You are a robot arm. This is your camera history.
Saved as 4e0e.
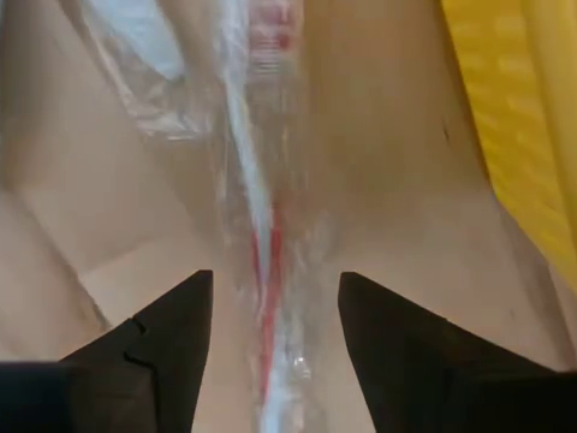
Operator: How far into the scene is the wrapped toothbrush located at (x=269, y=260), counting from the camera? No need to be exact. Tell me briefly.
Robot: Roughly 0.12 m from the viewpoint.
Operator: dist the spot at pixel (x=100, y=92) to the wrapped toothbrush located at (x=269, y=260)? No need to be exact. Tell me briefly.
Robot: Estimated: 0.07 m.
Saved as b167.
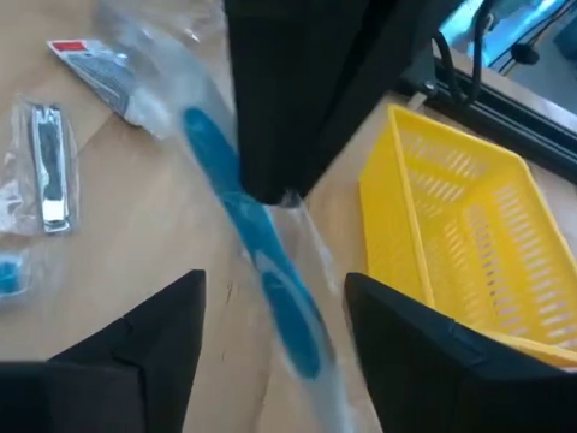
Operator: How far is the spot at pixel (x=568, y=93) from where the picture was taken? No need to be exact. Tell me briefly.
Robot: Depth: 3.24 m.
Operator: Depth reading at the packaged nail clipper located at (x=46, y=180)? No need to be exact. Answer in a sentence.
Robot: I'd say 0.18 m.
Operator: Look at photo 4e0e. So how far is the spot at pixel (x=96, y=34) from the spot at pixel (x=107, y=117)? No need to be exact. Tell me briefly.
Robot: 0.02 m or so.
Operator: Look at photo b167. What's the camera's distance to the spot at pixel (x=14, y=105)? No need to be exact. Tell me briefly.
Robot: Around 0.21 m.
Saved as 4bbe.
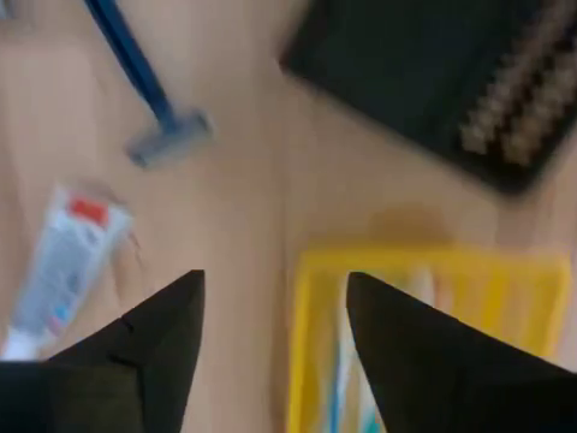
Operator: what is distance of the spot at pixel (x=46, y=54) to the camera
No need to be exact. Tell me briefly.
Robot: Maybe 0.17 m.
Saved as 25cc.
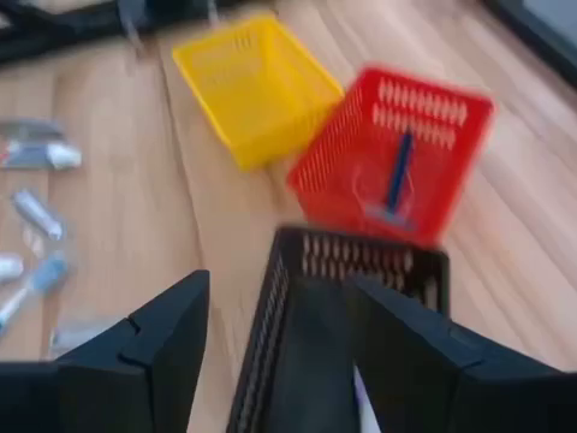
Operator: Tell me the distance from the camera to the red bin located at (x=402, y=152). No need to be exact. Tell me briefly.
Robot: Around 0.36 m.
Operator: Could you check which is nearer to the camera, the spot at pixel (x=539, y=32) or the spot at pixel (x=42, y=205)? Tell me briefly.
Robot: The spot at pixel (x=42, y=205), it seems.
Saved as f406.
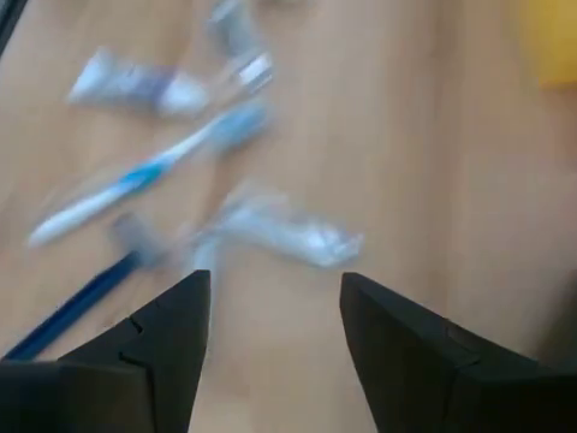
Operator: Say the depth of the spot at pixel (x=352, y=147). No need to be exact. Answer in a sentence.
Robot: I'd say 0.25 m.
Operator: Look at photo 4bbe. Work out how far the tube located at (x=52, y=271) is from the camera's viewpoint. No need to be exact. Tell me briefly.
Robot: Around 0.17 m.
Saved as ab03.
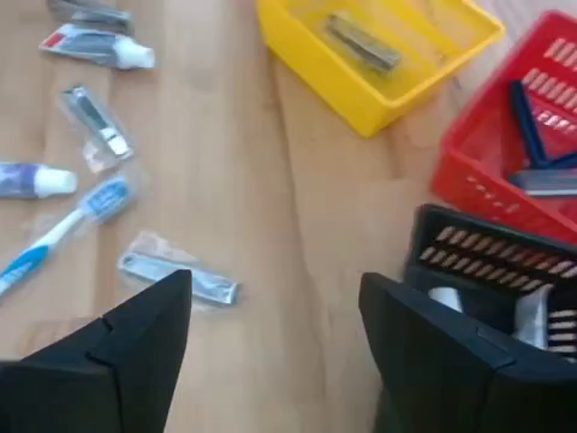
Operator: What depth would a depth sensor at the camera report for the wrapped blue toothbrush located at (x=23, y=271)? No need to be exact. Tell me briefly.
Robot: 0.23 m, roughly.
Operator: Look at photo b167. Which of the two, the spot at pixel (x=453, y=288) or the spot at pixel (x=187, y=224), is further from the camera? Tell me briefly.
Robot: The spot at pixel (x=453, y=288).
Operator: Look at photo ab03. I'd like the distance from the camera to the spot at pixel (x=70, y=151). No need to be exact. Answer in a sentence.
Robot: It's about 0.28 m away.
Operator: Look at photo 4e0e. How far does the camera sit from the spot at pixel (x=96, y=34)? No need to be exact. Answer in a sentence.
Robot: Its depth is about 0.10 m.
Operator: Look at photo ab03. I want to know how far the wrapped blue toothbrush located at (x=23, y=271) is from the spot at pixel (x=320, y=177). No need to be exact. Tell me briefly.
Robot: ~0.21 m
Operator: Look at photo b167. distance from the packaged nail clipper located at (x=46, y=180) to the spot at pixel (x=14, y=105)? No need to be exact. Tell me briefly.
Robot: 0.06 m or so.
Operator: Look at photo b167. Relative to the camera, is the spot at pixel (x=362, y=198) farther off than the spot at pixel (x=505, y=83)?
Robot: No
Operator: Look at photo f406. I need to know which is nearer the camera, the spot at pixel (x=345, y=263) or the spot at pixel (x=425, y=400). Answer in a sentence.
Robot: The spot at pixel (x=425, y=400) is closer.
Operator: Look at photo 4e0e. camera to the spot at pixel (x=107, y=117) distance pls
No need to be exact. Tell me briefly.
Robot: Depth: 0.11 m.
